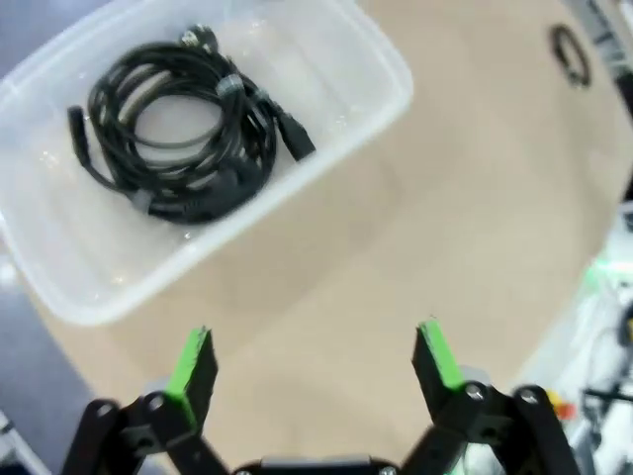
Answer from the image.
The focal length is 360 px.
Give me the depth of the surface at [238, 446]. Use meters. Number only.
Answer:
0.313
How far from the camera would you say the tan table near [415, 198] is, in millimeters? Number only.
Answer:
398
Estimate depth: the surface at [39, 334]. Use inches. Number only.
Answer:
36.0
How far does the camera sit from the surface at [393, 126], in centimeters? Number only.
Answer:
39.9
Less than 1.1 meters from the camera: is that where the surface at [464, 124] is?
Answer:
yes
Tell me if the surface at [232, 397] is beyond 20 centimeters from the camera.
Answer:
yes
